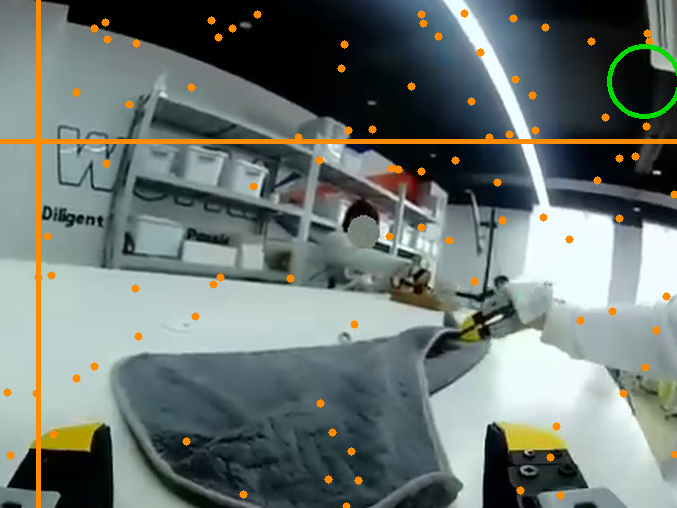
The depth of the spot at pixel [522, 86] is 8.5 ft.
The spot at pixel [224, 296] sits 2.4 ft from the camera.
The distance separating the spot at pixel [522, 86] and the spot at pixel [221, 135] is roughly 9.7 ft.
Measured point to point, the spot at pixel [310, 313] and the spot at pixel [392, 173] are 15.4 ft apart.
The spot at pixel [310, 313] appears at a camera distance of 2.4 ft.
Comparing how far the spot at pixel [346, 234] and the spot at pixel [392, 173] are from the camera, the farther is the spot at pixel [392, 173].
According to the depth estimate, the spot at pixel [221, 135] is 8.4 ft from the camera.
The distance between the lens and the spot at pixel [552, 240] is 17.3 ft.
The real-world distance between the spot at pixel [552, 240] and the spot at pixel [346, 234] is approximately 17.3 ft.
